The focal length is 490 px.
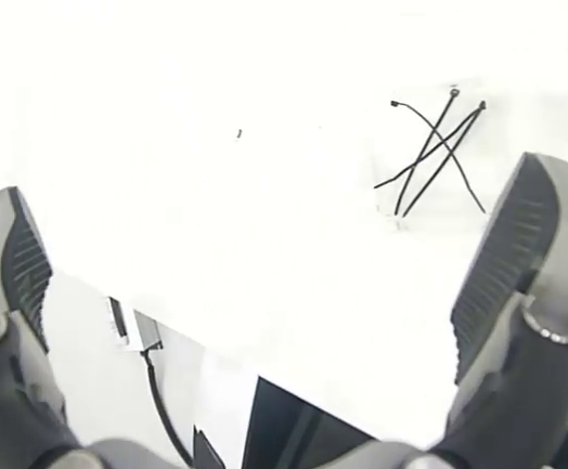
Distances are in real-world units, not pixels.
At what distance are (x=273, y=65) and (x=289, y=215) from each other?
0.123 meters

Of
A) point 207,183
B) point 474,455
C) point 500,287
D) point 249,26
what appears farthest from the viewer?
point 207,183

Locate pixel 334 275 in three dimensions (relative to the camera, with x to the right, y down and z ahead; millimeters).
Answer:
(39, 28, 400)

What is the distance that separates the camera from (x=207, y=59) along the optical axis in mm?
404

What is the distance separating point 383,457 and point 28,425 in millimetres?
50

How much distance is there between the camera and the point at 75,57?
0.485 meters

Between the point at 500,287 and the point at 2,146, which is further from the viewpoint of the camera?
the point at 2,146

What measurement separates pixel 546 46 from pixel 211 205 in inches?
11.37

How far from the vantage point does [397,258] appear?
1.215 feet

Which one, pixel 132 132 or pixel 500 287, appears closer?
pixel 500 287

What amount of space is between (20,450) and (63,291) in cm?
182.9

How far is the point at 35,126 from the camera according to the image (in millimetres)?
542

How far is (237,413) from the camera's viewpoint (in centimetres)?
92.9

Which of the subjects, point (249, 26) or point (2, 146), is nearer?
point (249, 26)

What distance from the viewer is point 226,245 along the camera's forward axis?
1.464 ft

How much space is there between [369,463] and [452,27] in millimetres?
308

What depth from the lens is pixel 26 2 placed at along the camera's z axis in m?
0.503

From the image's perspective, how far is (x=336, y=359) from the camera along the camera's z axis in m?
0.419

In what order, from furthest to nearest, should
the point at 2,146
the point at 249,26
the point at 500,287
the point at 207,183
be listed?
the point at 2,146 > the point at 207,183 > the point at 249,26 > the point at 500,287

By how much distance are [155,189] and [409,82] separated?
264 millimetres

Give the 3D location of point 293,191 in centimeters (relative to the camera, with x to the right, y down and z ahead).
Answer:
(0.6, -4.0, 39.9)

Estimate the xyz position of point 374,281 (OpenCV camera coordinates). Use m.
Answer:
(0.067, 0.031, 0.384)

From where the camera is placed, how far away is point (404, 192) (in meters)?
0.352
